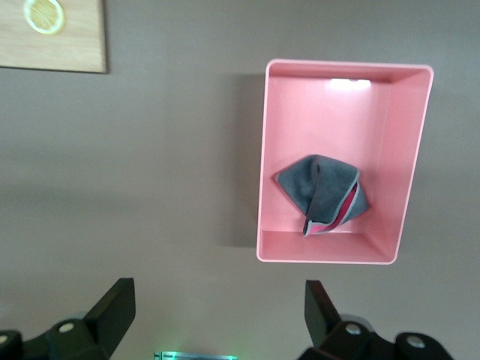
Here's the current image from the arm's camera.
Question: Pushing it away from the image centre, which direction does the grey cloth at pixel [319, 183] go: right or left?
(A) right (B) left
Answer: A

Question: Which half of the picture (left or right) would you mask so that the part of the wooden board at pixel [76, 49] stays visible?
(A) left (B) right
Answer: B

